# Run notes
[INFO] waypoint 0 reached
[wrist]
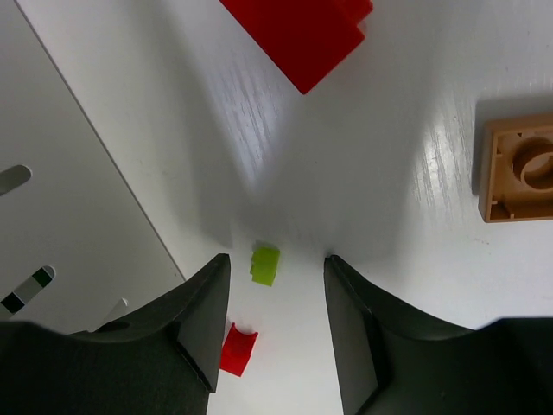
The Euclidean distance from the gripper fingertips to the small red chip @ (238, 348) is 3 in.
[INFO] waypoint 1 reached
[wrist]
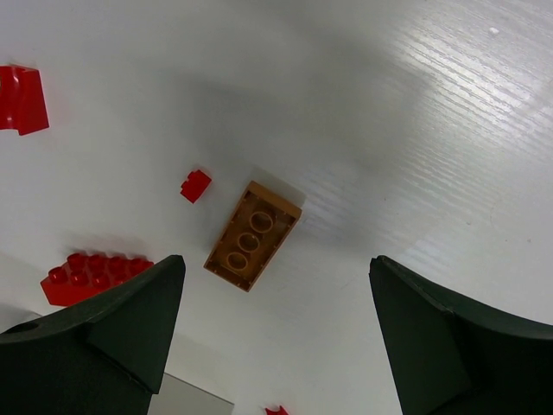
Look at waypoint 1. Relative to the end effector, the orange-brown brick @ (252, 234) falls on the left.
